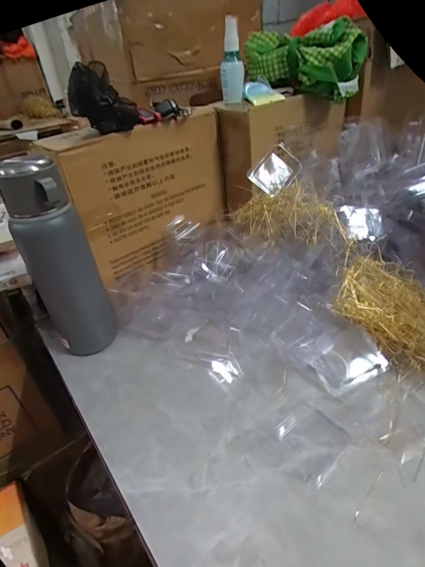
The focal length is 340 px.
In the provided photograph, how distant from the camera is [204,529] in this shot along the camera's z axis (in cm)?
31.0

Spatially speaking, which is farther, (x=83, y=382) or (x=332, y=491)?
(x=83, y=382)

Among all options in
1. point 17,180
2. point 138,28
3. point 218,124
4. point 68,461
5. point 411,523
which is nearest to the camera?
point 411,523

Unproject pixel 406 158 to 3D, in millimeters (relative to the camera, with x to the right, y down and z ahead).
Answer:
(360, -232, 627)

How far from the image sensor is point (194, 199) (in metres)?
0.62

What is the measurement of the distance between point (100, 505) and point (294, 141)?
77.3 centimetres

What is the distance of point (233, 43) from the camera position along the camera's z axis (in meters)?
0.54

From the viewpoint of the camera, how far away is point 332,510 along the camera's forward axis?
313mm

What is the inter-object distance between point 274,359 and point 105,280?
0.30m

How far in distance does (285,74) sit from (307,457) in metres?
0.64

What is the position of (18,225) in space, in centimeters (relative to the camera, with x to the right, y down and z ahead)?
(-22.7, -6.7, 39.4)

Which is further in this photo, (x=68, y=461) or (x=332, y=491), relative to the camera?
(x=68, y=461)

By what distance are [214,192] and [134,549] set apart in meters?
0.67

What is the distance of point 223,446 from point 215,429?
2.3 cm

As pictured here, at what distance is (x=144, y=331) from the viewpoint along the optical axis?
527mm

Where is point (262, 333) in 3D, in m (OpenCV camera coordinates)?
(0.072, 0.073, 0.485)

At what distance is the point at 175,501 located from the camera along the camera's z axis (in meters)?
0.33

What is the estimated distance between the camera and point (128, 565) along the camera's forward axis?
60.4cm

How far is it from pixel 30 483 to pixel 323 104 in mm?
984

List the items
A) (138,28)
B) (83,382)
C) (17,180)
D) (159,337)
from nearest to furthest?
(17,180) → (83,382) → (159,337) → (138,28)

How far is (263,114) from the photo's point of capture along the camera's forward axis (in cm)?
55.2

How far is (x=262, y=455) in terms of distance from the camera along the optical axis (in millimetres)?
361

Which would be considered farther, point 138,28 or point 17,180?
point 138,28
